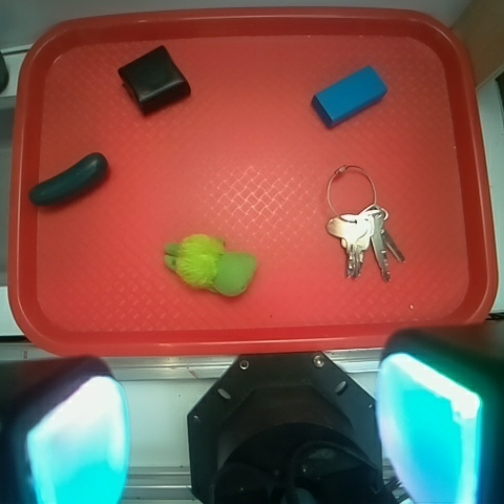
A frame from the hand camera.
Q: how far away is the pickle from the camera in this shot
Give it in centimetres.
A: 27.6 cm
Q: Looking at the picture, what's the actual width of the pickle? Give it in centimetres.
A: 2.2 cm
